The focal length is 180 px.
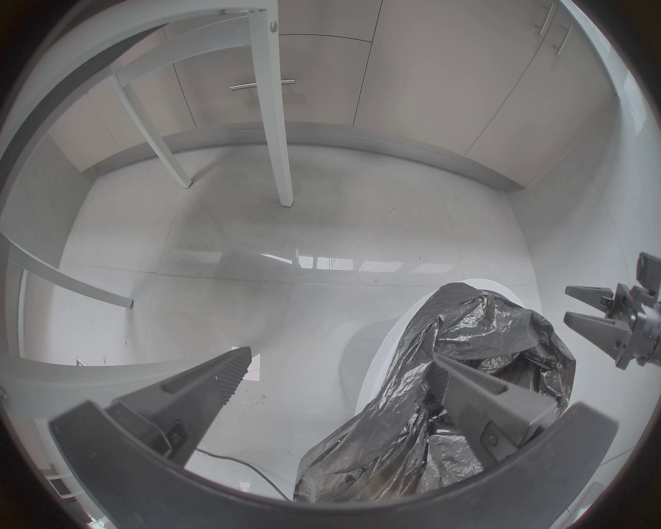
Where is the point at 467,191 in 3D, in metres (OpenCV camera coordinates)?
(0.524, -0.278, 0.554)

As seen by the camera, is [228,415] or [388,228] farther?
[388,228]

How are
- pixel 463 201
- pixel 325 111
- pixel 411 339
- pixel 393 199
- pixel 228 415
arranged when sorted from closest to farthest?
pixel 411 339
pixel 228 415
pixel 325 111
pixel 393 199
pixel 463 201

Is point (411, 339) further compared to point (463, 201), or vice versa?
point (463, 201)

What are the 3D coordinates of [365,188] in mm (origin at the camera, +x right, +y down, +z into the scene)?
(97, -215, 479)

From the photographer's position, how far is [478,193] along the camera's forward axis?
0.564m

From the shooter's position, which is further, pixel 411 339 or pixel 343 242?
pixel 343 242

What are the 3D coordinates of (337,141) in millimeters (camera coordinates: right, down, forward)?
(22, -398, 512)

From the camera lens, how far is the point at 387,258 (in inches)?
16.19

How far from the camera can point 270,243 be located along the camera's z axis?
39.0cm

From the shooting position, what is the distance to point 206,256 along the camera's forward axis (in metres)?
0.360

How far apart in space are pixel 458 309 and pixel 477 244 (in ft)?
1.769

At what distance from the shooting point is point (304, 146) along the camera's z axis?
518mm

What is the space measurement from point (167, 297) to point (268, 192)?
0.359 metres

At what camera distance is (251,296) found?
344 millimetres

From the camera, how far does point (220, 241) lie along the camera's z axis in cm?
37.6

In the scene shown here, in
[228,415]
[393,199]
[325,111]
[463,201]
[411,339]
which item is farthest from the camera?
[463,201]

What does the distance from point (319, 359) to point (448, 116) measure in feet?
2.200

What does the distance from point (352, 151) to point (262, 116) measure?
1.319ft

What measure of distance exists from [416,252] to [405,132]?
344mm

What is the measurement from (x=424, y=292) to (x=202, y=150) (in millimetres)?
826

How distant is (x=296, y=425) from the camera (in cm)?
26.7

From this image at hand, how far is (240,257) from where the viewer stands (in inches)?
14.56
